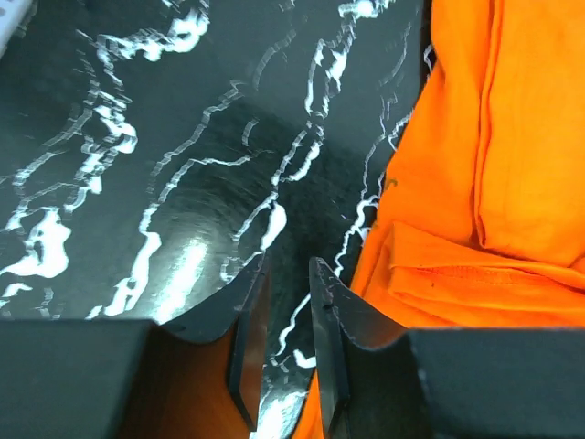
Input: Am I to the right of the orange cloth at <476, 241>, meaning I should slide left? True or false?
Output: False
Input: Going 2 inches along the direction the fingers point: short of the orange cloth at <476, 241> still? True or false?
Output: False
